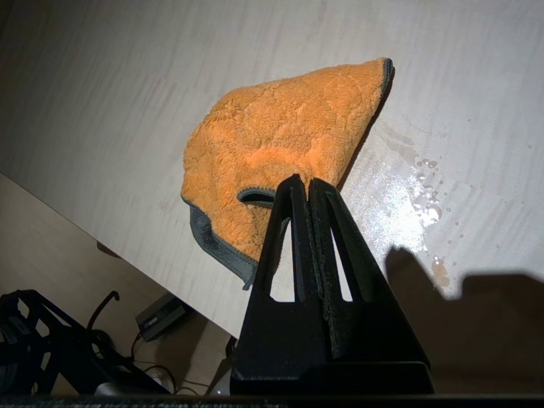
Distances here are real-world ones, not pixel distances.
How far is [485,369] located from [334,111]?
217mm

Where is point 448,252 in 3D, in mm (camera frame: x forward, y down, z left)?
(270, 36, -132)

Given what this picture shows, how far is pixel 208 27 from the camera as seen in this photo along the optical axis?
0.401 meters

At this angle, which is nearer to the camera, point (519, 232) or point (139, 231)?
point (519, 232)

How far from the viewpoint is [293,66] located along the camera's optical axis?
349mm

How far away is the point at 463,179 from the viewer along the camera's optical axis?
0.271m

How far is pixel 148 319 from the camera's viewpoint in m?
1.383

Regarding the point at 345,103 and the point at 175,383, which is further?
the point at 175,383

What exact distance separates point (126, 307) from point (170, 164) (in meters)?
1.271

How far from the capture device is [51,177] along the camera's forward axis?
485mm

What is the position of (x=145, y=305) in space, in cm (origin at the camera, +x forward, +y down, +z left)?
(142.5, 39.3, 49.1)

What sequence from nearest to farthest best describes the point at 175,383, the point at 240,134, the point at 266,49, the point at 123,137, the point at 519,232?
the point at 519,232 → the point at 240,134 → the point at 266,49 → the point at 123,137 → the point at 175,383

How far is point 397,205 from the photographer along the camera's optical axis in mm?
290

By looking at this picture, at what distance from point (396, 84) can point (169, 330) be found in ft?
4.310

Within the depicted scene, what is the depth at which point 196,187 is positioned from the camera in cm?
34.0

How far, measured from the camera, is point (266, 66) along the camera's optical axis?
0.362 meters

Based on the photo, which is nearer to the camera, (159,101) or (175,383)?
(159,101)

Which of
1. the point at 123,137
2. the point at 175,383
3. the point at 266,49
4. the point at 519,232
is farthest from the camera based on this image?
the point at 175,383

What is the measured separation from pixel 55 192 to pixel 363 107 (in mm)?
405

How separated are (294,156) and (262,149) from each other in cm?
2.8

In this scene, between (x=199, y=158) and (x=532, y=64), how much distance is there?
0.274m

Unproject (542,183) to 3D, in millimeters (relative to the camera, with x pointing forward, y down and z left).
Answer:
(249, -14, -190)

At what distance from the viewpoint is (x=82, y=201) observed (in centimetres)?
45.2
